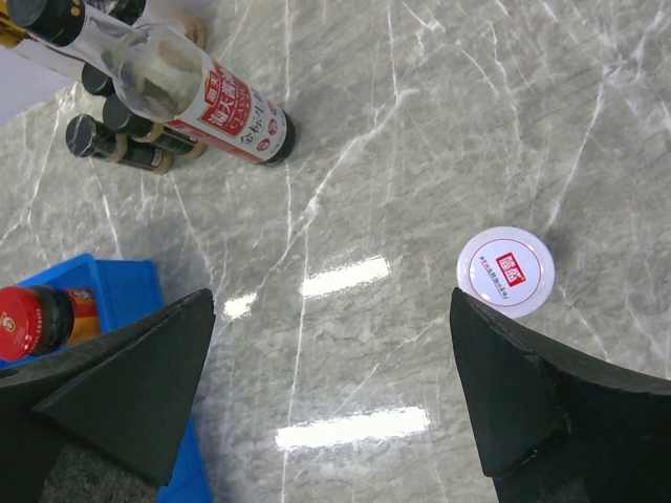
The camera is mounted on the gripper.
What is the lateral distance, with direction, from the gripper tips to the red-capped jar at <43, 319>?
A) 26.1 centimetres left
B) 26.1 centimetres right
A
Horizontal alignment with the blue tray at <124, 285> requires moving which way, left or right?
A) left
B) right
A
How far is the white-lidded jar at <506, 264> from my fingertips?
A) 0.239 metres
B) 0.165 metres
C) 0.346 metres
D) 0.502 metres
B
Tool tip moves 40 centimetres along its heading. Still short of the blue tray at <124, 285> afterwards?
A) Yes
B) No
B
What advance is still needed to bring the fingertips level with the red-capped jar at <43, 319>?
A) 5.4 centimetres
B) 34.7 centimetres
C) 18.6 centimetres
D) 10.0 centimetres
D
